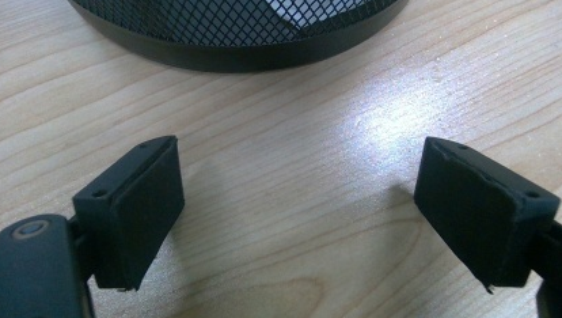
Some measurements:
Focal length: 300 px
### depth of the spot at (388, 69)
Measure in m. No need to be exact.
about 0.12 metres

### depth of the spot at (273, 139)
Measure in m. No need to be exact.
about 0.11 metres

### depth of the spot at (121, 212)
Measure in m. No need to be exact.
about 0.06 metres

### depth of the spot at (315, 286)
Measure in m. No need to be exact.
about 0.09 metres

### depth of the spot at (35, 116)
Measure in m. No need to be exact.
about 0.11 metres

